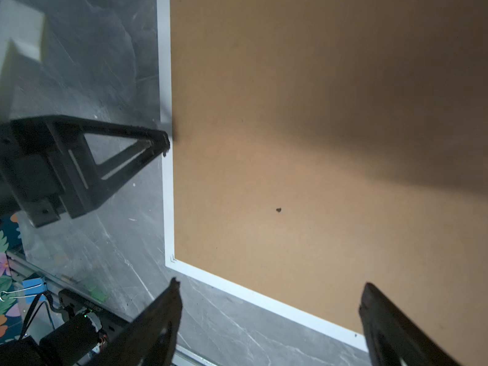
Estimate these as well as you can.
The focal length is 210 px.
[request] The brown backing board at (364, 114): still ahead of the fingertips after they advance 13 centimeters in the direction they face?
A) Yes
B) No
[reply] B
[request] left or right of the gripper, the brown backing board?
A) right
B) left
[reply] A
[request] From the gripper's perspective, how far above or below its aim is the brown backing board?
A) down by 5.7 centimeters
B) up by 5.7 centimeters
[reply] B
